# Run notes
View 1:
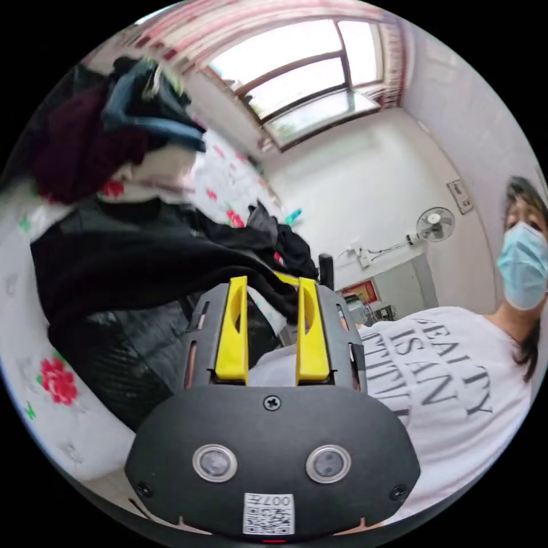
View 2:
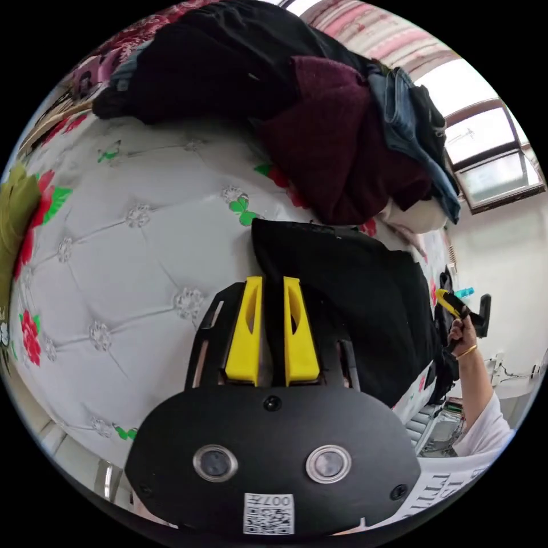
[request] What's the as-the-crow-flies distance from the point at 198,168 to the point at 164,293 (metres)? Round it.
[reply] ~0.2 m
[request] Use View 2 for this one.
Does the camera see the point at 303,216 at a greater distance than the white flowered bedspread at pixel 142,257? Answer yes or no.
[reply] yes
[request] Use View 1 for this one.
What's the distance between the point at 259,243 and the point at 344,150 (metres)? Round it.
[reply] ~2.1 m
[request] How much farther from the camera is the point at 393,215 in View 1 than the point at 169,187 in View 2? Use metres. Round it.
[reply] 1.4 m
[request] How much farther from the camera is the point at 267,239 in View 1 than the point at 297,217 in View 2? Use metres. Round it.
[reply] 0.7 m
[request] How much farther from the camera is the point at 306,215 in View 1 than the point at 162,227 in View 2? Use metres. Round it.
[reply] 1.9 m
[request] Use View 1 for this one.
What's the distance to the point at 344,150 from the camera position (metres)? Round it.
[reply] ~1.7 m
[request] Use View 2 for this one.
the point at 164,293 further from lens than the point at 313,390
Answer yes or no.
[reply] yes
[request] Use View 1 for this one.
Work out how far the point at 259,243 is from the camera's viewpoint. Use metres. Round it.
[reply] ~0.9 m
